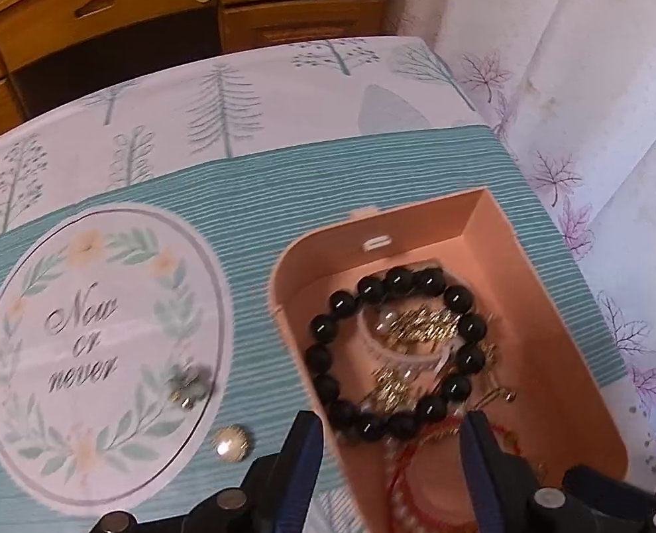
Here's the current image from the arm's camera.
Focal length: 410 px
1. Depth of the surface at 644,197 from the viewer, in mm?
265 millimetres.
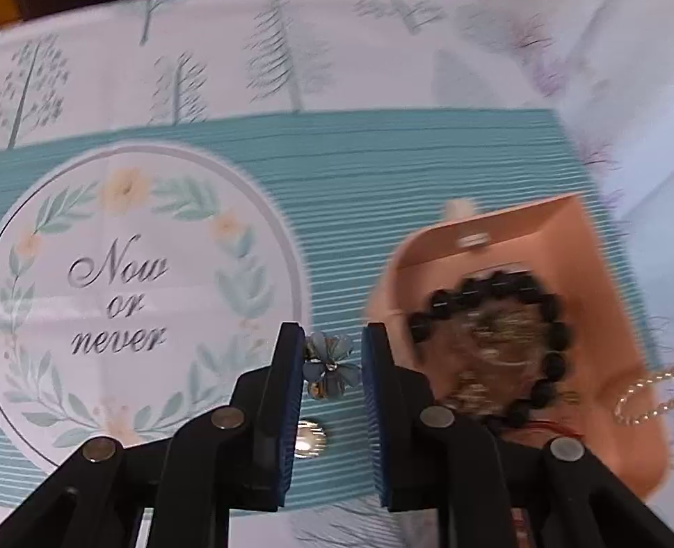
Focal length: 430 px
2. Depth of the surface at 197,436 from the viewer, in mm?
77 millimetres.
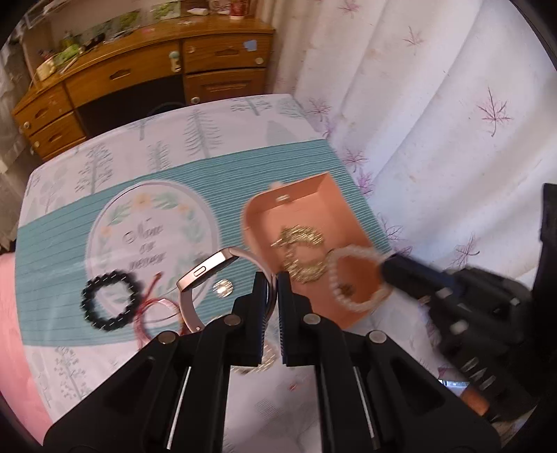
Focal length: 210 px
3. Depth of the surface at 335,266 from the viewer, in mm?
266 millimetres.
